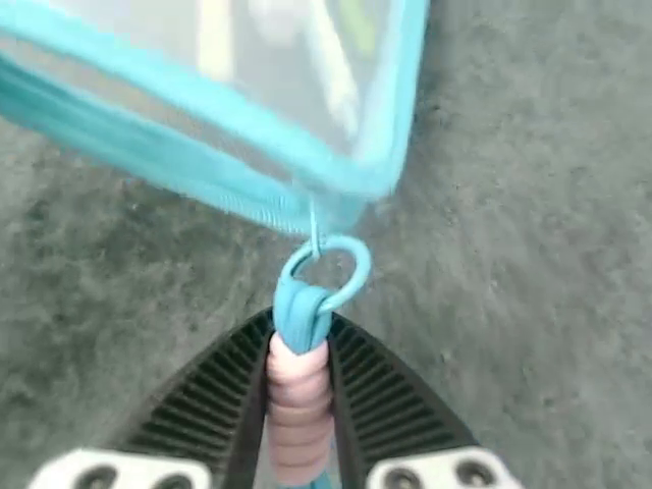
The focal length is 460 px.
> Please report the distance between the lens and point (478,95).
About 24.5 cm from the camera.
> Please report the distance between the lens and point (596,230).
About 24.4 cm from the camera.
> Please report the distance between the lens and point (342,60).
About 19.6 cm from the camera.
